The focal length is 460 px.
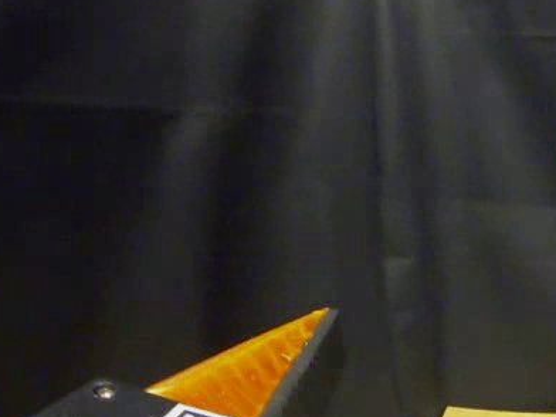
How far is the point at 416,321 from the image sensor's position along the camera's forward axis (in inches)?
25.40

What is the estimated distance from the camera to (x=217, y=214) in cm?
40.5

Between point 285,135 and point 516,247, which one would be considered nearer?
point 285,135

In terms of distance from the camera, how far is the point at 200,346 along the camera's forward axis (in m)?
0.391

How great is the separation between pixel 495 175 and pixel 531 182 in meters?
0.053

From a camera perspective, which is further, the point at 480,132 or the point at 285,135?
the point at 480,132

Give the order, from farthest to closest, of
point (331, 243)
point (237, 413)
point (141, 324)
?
point (331, 243), point (141, 324), point (237, 413)

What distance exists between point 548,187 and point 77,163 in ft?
1.889

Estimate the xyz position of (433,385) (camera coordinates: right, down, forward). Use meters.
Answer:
(0.225, 0.348, 0.688)

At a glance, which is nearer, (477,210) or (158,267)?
(158,267)

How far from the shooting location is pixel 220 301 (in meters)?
0.411

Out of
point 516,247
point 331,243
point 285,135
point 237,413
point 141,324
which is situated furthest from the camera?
point 516,247

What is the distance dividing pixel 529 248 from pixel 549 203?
0.280ft

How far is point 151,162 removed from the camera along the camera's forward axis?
347mm

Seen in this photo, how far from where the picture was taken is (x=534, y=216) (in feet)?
1.881

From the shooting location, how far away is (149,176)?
0.348m

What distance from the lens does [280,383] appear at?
0.115 metres

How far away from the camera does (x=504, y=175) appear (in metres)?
0.579

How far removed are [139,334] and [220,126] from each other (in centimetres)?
21.1

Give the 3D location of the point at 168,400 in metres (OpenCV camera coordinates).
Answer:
(-0.030, 0.051, 0.097)

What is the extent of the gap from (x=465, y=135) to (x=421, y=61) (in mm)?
137

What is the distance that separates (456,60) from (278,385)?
592 mm

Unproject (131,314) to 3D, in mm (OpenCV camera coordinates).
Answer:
(-121, 96, 338)
